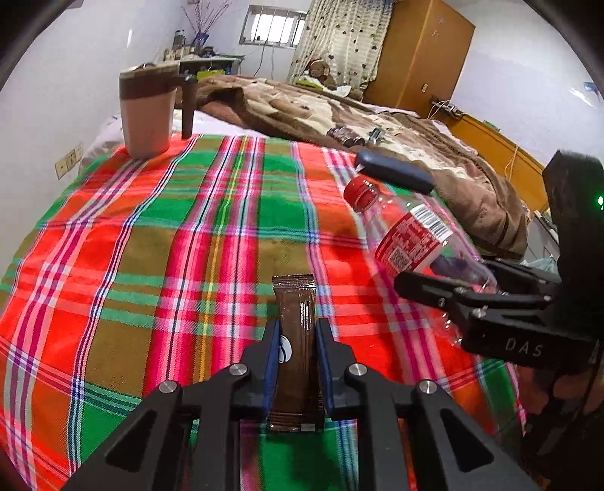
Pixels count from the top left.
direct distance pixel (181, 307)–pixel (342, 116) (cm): 109.7
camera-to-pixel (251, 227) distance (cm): 18.8
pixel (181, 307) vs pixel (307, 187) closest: pixel (181, 307)
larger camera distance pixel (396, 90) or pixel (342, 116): pixel (396, 90)
